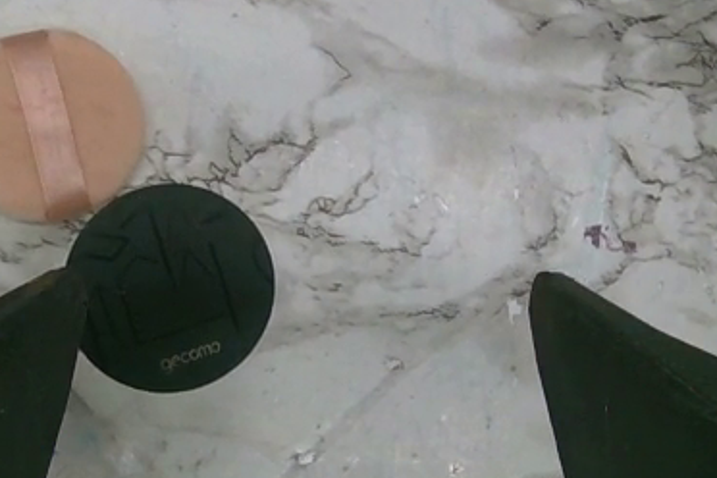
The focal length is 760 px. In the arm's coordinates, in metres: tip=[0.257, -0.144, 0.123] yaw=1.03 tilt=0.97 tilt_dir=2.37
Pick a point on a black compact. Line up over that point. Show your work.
Black compact: pixel (172, 265)
Where the gripper would land: (229, 269)
Error right in the picture ~ -0.017 m
Error up in the picture ~ 0.001 m
Picture right, in the arm's axes = (cos(yaw), sin(yaw)) = (cos(1.03), sin(1.03)) = (0.515, 0.857)
Picture up, in the arm's axes = (-sin(yaw), cos(yaw)) = (-0.857, 0.515)
Move = error right * picture right + error up * picture up = -0.017 * (0.515, 0.857) + 0.001 * (-0.857, 0.515) = (-0.010, -0.014) m
Target = tip + move = (0.257, -0.144) + (-0.010, -0.014) = (0.247, -0.158) m
Length of the move = sqrt((-0.010)**2 + (-0.014)**2) = 0.017 m
Lined up before moving (within 0.02 m)? 0.017 < 0.02, so yes
